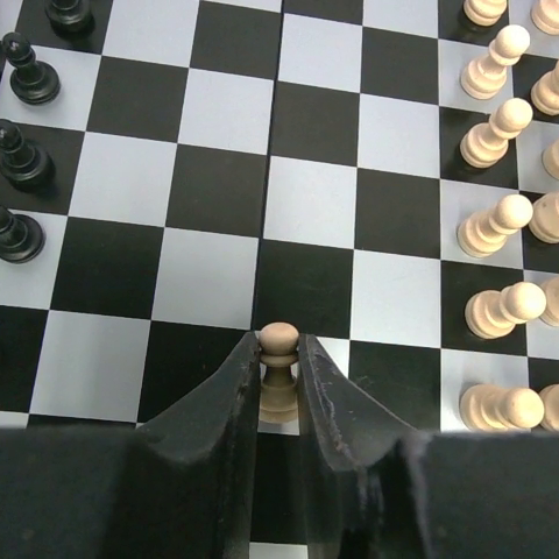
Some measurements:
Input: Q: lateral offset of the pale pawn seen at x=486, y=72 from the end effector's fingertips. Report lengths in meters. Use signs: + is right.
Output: 0.077
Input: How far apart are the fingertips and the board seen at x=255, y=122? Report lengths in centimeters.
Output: 8.4
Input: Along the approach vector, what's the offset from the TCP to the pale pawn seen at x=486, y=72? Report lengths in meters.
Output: 0.101
